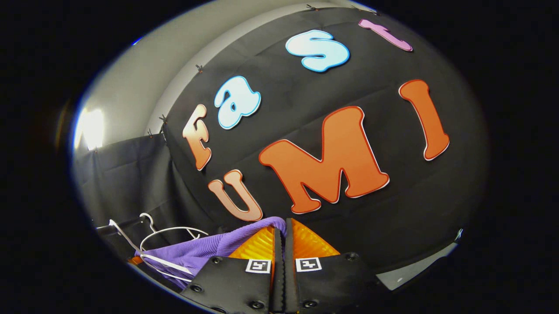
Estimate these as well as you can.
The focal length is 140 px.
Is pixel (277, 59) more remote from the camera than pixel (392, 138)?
Yes
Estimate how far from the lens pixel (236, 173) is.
552 millimeters
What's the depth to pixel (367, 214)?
398 millimeters
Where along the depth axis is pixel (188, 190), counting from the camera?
796 millimeters
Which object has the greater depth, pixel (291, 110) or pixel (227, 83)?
Pixel (227, 83)
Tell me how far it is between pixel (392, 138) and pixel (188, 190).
1136 millimeters
